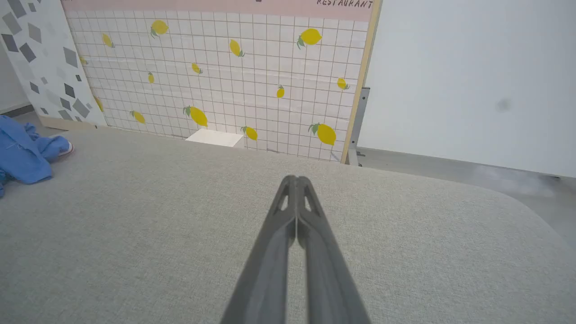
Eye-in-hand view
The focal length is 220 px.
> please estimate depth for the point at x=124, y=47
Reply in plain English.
The point at x=124, y=47 has a depth from the camera of 91.1 centimetres.
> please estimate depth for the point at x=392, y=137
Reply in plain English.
The point at x=392, y=137 has a depth from the camera of 106.3 centimetres.
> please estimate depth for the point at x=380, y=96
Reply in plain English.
The point at x=380, y=96 has a depth from the camera of 98.0 centimetres.
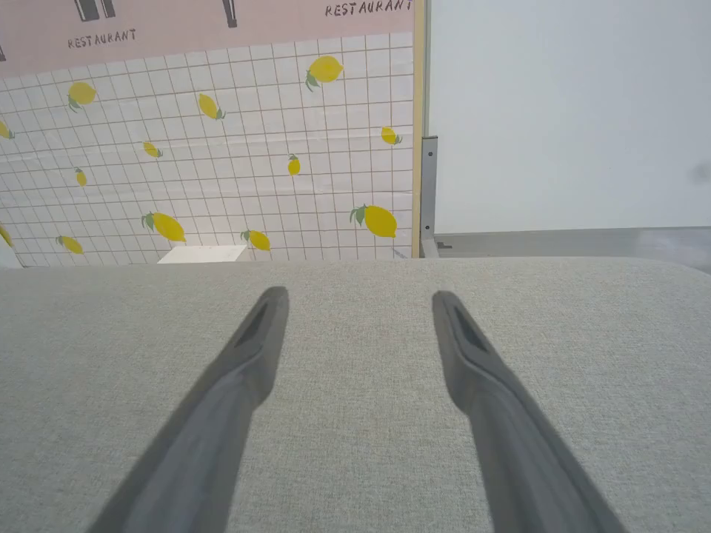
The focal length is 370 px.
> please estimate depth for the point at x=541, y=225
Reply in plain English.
The point at x=541, y=225 has a depth from the camera of 108.9 centimetres.
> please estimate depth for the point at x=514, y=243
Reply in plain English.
The point at x=514, y=243 has a depth from the camera of 112.8 centimetres.
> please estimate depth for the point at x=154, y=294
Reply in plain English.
The point at x=154, y=294 has a depth from the camera of 40.6 centimetres.
